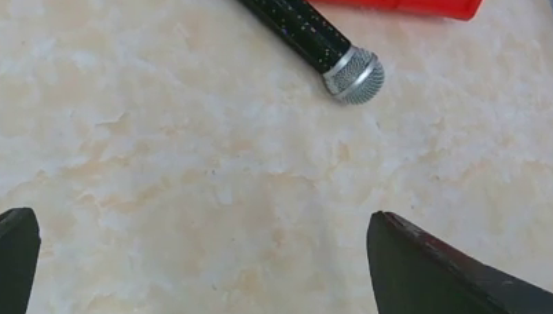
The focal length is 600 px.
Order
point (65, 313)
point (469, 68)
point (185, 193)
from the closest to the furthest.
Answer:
point (65, 313), point (185, 193), point (469, 68)

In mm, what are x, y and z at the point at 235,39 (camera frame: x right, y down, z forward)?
(-37, -103, 520)

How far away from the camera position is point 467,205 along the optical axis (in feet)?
2.041

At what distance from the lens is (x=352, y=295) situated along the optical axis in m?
0.508

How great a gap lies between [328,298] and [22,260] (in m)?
0.385

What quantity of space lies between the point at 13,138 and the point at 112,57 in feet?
0.338

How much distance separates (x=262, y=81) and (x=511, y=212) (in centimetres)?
31.5

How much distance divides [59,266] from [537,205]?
52.3 cm

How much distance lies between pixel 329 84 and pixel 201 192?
0.165m

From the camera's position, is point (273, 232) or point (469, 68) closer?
point (273, 232)

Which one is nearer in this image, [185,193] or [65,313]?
[65,313]

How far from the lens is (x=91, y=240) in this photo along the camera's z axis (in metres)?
0.395

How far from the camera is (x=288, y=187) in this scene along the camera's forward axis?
503mm

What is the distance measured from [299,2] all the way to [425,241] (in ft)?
1.397

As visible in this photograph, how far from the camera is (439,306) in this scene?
0.108 metres

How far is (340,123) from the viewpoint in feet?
1.837

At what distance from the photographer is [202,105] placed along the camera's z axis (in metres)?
0.480

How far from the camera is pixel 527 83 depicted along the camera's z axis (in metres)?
0.751

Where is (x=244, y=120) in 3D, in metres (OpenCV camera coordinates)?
(-0.029, -0.031, 0.499)

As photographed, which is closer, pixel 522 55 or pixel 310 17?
pixel 310 17

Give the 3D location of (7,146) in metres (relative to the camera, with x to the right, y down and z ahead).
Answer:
(-0.181, -0.007, 0.381)

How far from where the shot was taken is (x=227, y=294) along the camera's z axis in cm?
44.2

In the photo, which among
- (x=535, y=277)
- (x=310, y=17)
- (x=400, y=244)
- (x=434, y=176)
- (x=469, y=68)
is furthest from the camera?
(x=469, y=68)
